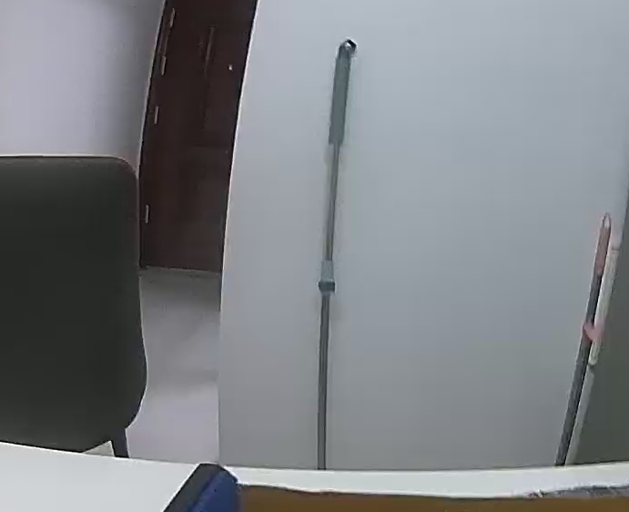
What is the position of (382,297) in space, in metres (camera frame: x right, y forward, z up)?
(0.160, 1.311, -0.097)

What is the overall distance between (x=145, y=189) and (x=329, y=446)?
9.917 ft

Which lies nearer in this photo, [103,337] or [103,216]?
[103,216]

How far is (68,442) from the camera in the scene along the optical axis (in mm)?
931

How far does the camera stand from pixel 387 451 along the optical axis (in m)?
1.38

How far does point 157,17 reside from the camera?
3775 mm

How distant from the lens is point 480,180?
125.6 centimetres

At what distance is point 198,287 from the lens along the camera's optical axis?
3864mm

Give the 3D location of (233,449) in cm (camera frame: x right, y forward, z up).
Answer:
(-22.7, 140.0, -49.4)

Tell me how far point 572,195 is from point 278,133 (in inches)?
27.96

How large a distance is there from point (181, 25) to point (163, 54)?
23.5 centimetres

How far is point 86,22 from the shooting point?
2.74 metres

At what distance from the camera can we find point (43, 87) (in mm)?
2478

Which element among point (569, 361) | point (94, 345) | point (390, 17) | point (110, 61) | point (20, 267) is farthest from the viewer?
point (110, 61)

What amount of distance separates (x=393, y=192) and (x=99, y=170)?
682mm

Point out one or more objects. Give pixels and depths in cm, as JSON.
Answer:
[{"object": "box", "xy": [451, 510], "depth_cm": 24.6}]

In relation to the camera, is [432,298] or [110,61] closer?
[432,298]

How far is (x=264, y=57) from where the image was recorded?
1243 millimetres
